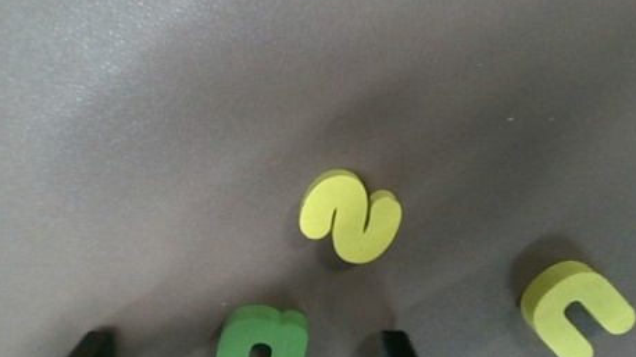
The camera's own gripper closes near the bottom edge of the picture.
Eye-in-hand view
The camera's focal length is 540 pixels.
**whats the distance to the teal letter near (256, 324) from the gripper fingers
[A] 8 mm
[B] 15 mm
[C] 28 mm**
[C]

